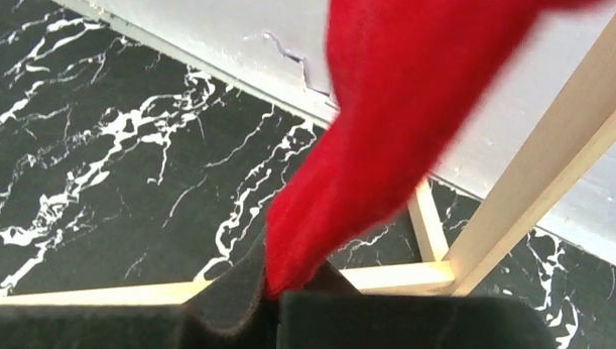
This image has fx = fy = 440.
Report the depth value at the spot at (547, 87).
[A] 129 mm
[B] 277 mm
B
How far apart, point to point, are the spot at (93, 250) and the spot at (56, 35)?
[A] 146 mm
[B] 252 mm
B
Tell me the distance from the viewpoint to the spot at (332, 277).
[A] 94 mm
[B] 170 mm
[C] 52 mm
A
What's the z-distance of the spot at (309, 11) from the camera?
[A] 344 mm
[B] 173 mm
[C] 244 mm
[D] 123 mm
A
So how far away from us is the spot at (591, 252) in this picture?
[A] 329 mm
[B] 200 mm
A
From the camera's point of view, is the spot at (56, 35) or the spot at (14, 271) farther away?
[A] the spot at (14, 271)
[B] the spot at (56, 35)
B
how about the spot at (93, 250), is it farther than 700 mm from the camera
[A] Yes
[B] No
B
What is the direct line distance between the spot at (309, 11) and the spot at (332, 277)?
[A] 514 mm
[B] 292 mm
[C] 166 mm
B
